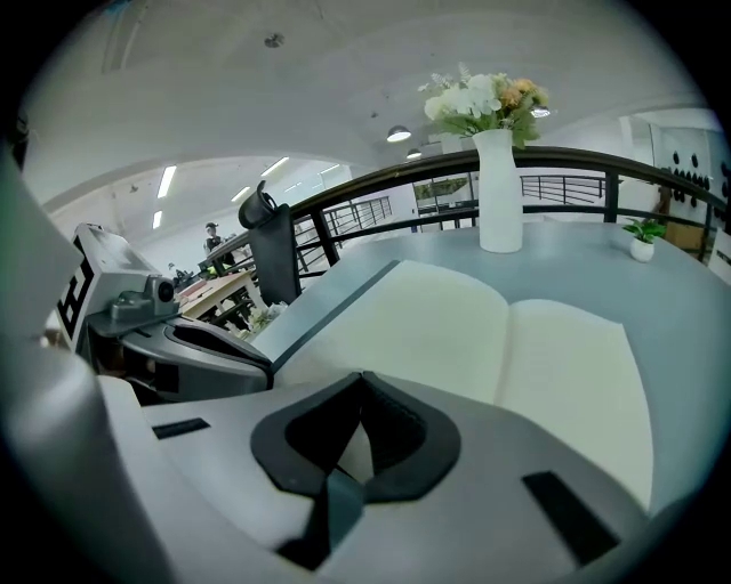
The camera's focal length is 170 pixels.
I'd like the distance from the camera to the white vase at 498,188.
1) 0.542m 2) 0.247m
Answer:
2
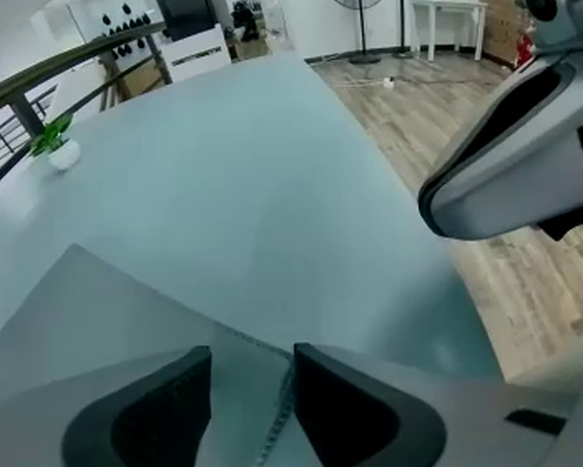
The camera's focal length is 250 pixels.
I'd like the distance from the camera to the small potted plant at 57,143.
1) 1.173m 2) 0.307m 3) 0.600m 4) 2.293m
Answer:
2
